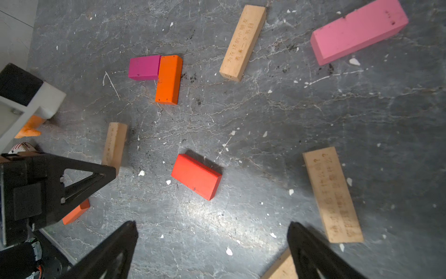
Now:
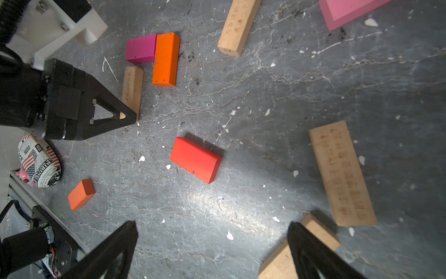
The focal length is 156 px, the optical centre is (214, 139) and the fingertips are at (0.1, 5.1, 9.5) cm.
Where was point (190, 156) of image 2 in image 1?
[191, 172]
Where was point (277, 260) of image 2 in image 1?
[275, 275]
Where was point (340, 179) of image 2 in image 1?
[331, 199]
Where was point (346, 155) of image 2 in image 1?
[336, 178]
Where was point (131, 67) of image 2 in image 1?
[133, 83]
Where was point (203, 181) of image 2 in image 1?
[204, 197]
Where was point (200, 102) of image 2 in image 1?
[201, 121]
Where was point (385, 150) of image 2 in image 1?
[369, 174]
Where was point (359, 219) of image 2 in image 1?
[348, 236]
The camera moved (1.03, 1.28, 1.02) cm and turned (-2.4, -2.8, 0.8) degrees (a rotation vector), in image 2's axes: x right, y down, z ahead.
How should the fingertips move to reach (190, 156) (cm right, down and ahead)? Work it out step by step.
Match in image 1: (191, 172)
Lens distortion: small
Corrected for the turn = (191, 172) rotated by (2.4, 2.8, -0.8) degrees = (199, 165)
Disparity in x = 199 - 190 = 9 px, too small to triangulate
Depth ≈ 18.4 cm
Right of the camera ≈ -2.9 cm
Down from the camera ≈ 1.8 cm
From the fingertips = (right, down, depth) - fingertips = (-2.9, 1.8, 18.4) - (0.1, 5.1, 9.5) = (-3.0, -3.3, 8.9) cm
If I closed now, would that point be between the fingertips? no
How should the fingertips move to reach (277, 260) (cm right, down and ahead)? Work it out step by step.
Match in image 1: (275, 275)
Lens distortion: small
Corrected for the turn = (275, 275) rotated by (2.4, 2.8, -0.8) degrees = (283, 266)
Disparity in x = 283 - 277 = 6 px, too small to triangulate
Depth ≈ 14.4 cm
Right of the camera ≈ 5.8 cm
Down from the camera ≈ 10.4 cm
From the fingertips = (right, down, depth) - fingertips = (5.8, 10.4, 14.4) - (0.1, 5.1, 9.5) = (5.7, 5.3, 4.9) cm
If I closed now, would that point be between the fingertips? no
